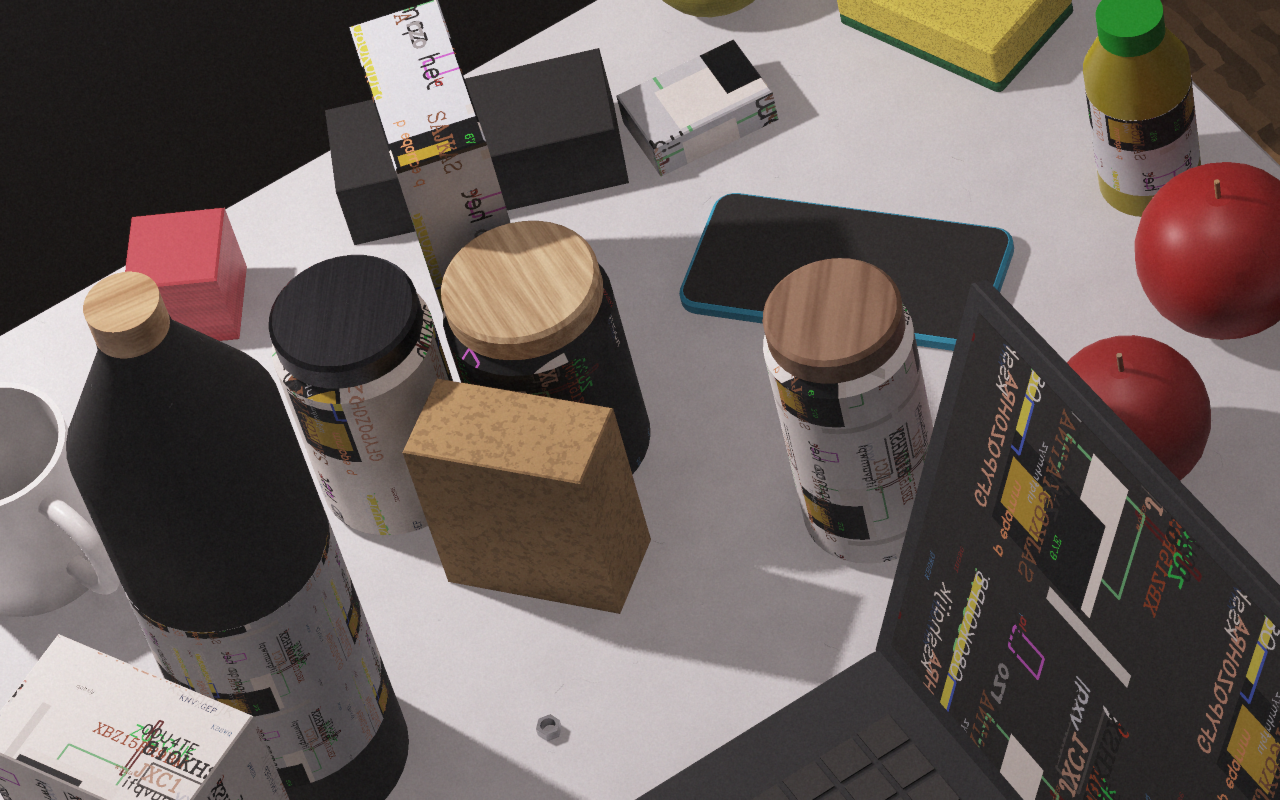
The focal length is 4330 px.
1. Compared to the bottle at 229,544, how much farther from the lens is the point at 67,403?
Approximately 34cm
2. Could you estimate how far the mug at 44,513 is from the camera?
Approximately 191cm
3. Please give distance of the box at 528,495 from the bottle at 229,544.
Approximately 19cm
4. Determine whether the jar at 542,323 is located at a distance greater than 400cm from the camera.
No
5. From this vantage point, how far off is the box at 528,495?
Approximately 186cm
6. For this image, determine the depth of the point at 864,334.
Approximately 180cm
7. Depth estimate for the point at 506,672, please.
Approximately 190cm
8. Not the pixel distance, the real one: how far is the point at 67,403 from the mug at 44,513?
Approximately 14cm
